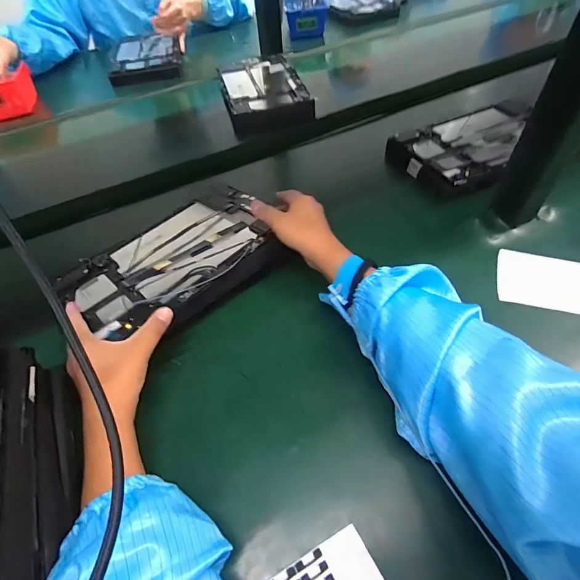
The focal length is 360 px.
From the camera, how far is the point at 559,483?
188 mm

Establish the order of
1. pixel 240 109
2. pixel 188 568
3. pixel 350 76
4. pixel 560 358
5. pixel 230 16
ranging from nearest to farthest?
pixel 188 568 → pixel 560 358 → pixel 240 109 → pixel 230 16 → pixel 350 76

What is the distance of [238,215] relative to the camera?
1.426 ft

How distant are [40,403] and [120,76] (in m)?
0.756

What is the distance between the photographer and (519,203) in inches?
15.74

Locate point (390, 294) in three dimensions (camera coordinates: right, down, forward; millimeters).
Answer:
(82, 4, 288)

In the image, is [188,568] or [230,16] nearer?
[188,568]

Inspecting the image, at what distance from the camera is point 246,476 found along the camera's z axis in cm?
28.1

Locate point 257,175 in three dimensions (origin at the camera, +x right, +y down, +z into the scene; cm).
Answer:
(-9.3, -33.0, 102.7)

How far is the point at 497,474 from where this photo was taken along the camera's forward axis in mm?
204

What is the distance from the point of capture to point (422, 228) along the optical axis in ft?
1.593

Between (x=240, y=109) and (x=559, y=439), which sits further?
(x=240, y=109)

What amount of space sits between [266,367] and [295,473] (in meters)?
0.095

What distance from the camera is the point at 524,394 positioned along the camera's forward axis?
215 mm

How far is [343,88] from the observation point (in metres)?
1.408

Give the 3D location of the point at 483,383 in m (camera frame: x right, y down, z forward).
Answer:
(0.125, 0.061, 0.231)

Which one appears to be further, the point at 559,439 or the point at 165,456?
the point at 165,456

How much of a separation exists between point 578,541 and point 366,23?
3.990 feet

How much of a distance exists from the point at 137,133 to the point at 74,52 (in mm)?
263

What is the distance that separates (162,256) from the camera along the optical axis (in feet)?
1.327

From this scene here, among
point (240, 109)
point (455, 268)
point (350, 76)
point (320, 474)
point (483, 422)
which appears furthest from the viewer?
point (350, 76)

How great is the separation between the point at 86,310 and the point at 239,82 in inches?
22.74

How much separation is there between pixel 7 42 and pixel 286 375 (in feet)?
3.096
